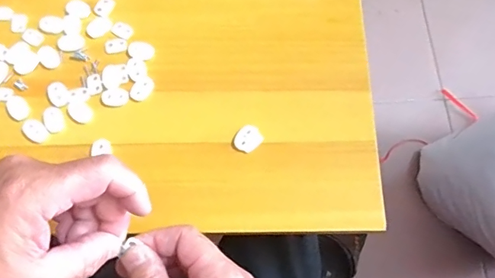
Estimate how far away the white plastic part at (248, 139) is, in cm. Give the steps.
Endpoints: (236, 149), (257, 128)
Real size ~ 2.5 cm
Size in pixels = sqrt((257 - 236)**2 + (149 - 128)**2) = 30 px
Focal length ~ 460 px
Distance from the camera = focal length * real size / size in pixels = 460 * 2.5 / 30 = 38.3 cm
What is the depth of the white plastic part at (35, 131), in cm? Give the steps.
Endpoints: (26, 120), (43, 142)
Real size ~ 2.4 cm
Size in pixels = sqrt((43 - 26)**2 + (142 - 120)**2) = 28 px
Distance from the camera = focal length * real size / size in pixels = 460 * 2.4 / 28 = 39.4 cm
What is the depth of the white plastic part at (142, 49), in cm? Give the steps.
Endpoints: (127, 47), (154, 54)
Real size ~ 2.5 cm
Size in pixels = sqrt((154 - 127)**2 + (54 - 47)**2) = 28 px
Distance from the camera = focal length * real size / size in pixels = 460 * 2.5 / 28 = 41.1 cm
